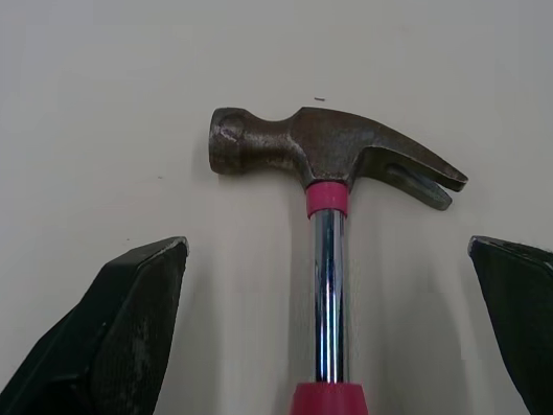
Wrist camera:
How far does the hammer at <329, 146> lie from the point of view of this shot? Spell it out. twelve centimetres
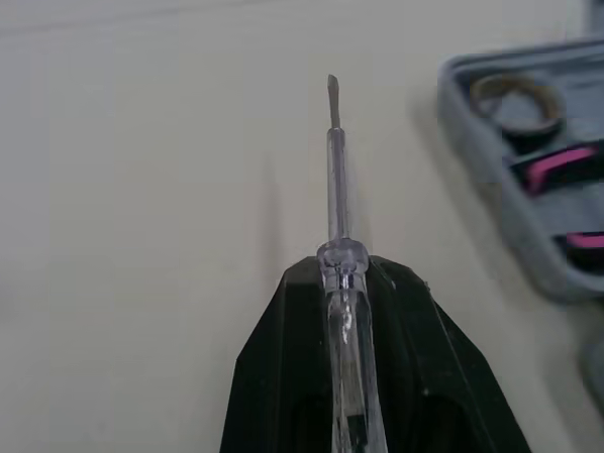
How far does the point at <292, 168> lie from the point of view of this shot? Spell it out. eighteen centimetres
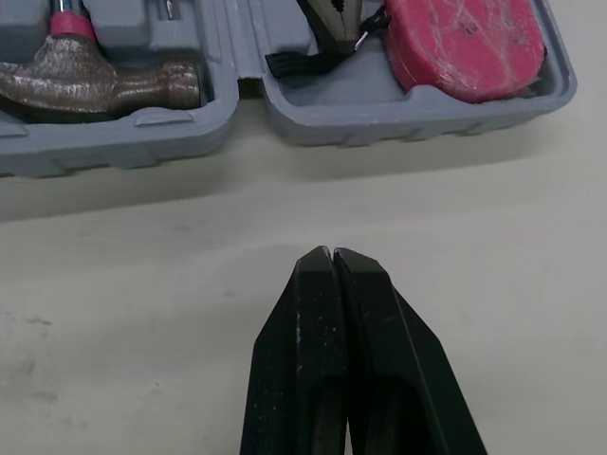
How far does the point at <385, 110> lie from the point of view of this shot? Spell it out. twelve centimetres
